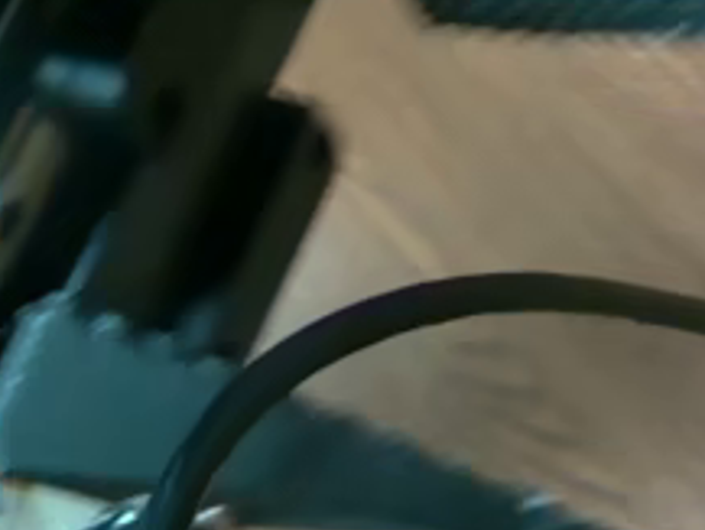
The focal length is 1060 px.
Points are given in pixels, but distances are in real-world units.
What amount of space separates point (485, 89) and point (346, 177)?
3.82 inches

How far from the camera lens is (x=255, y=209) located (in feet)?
0.568

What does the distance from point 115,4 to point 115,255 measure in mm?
37

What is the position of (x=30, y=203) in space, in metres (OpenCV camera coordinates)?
(-0.044, -0.009, 0.139)

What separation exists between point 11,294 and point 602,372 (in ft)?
1.288

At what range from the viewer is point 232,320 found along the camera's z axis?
0.174 m

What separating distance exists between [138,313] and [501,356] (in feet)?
1.269

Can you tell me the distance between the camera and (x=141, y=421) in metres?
0.123

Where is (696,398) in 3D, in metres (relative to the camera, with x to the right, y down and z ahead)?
(0.139, 0.055, 0.471)

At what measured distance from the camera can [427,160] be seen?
1.974ft

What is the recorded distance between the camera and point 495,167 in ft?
1.876

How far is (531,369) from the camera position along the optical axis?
1.709ft

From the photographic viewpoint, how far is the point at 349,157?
0.641m

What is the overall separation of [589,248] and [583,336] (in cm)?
4.3

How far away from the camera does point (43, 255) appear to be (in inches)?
5.66

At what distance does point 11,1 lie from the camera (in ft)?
0.433

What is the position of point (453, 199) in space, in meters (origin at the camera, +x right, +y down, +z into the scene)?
(0.050, -0.035, 0.581)

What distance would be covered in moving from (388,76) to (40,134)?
51.3cm
